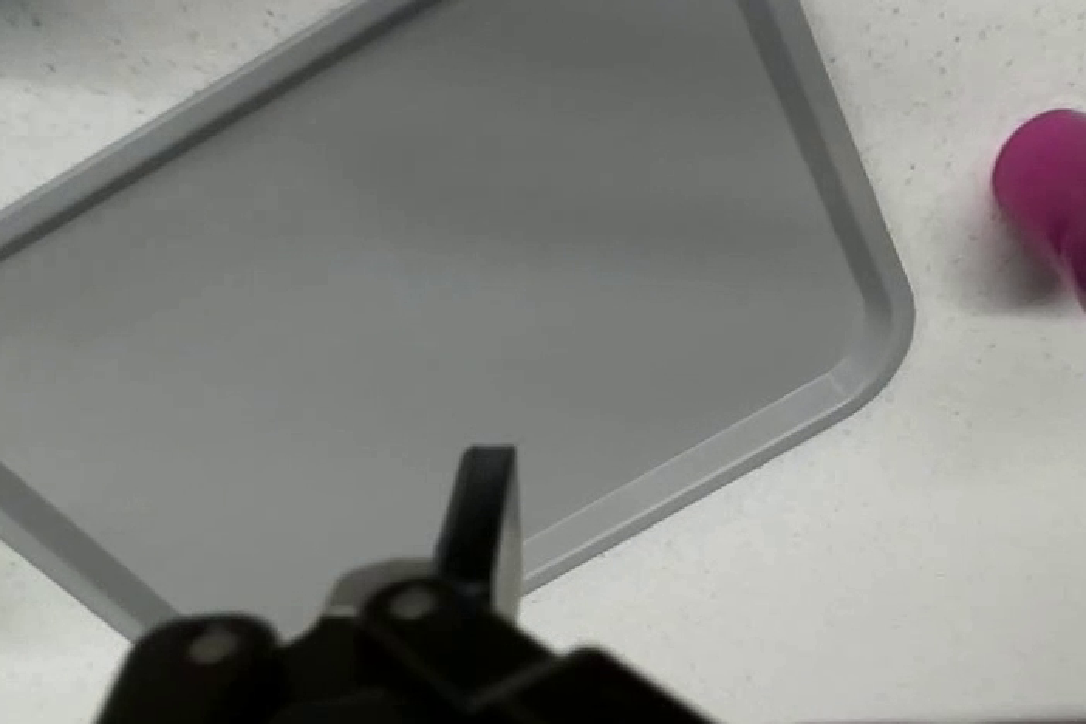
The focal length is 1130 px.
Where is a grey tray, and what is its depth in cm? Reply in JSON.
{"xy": [500, 226], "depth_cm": 49.4}
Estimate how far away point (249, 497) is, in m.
0.539
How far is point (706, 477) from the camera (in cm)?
58.7
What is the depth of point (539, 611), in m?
0.632
